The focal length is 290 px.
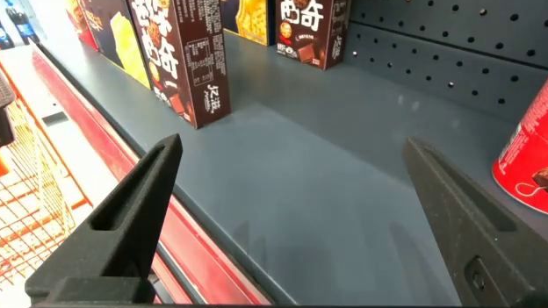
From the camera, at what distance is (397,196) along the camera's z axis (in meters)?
0.232

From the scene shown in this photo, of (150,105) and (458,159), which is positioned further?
(150,105)

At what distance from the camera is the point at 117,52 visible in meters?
0.386

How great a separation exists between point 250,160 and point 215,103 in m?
0.081

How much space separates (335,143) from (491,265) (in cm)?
21.5

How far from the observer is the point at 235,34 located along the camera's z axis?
523 mm

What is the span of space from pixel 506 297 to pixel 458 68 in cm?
32.7

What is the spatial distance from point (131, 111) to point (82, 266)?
0.996ft

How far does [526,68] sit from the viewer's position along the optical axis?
28.1 cm

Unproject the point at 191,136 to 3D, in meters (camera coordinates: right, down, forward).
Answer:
(-0.085, -0.018, 0.296)

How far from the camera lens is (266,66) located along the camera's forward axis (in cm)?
42.0

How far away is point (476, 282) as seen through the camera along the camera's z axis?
79 mm

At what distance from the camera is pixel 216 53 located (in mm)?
276

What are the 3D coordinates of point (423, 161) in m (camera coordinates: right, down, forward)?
(0.056, 0.003, 0.107)

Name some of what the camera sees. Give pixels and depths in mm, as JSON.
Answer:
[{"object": "red canister", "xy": [531, 158], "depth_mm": 209}, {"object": "grey shelf", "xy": [328, 196], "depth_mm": 233}]

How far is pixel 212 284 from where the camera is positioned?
0.652 ft

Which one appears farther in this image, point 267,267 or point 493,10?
point 493,10

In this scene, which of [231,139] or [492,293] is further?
[231,139]
